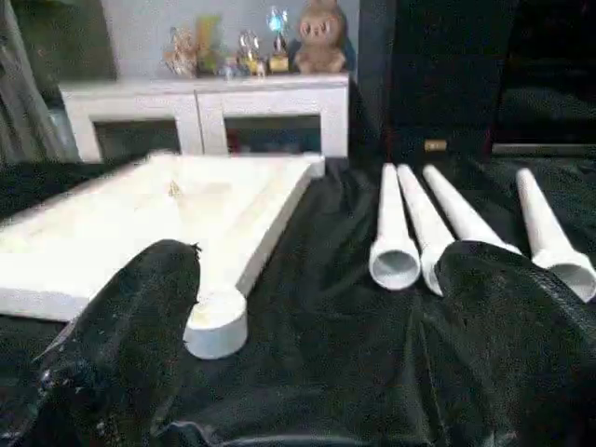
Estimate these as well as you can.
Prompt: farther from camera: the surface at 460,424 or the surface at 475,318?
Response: The surface at 460,424, by depth.

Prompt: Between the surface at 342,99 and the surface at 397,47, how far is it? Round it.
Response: I get 7 inches.

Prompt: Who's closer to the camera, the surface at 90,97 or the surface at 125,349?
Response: Going with the surface at 125,349.

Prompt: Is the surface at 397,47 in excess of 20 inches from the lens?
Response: yes

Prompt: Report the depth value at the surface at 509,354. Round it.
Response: 3 inches.

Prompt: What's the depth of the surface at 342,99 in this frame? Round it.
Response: Depth: 36 inches.

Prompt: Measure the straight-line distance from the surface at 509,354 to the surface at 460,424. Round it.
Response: Approximately 9 inches.

